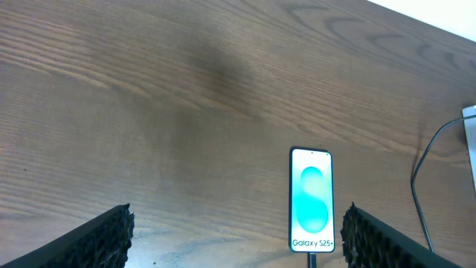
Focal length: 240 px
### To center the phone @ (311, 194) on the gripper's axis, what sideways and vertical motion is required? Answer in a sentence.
It's 4.5 in to the right and 7.2 in down in the gripper's frame.

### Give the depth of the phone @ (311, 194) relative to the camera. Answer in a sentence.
Looking through the camera, the phone @ (311, 194) is about 15.1 in away.

